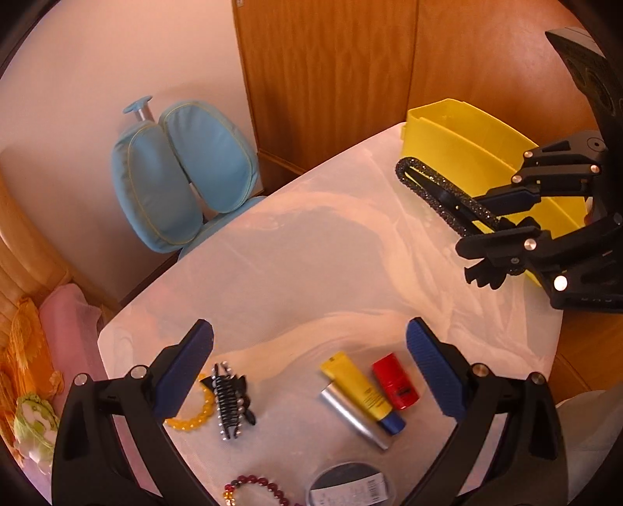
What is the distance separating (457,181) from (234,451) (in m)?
0.418

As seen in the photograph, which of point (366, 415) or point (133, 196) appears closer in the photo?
point (366, 415)

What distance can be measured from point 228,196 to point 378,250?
586mm

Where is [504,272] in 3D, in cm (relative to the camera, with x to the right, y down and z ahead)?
(12.7, 1.1, 11.7)

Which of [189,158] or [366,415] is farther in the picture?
[189,158]

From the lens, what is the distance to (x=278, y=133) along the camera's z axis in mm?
943

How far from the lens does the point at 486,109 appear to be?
35.4 centimetres

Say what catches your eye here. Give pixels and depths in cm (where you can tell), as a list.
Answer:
- pale wall (97, 78)
- blue chair (183, 171): 59.8 cm
- white table (312, 253): 29.0 cm

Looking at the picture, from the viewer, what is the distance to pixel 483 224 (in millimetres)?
117

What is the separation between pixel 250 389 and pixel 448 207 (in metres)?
0.227

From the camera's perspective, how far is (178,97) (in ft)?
2.206

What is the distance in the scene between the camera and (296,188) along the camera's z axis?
1.182ft

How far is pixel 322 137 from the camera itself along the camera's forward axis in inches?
31.02

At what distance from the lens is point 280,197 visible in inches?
13.74

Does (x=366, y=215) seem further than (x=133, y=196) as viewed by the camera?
No

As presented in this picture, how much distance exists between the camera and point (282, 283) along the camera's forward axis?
0.878 feet

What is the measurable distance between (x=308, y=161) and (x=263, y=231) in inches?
28.47

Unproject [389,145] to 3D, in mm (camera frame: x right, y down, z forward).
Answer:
(163, -224, 432)
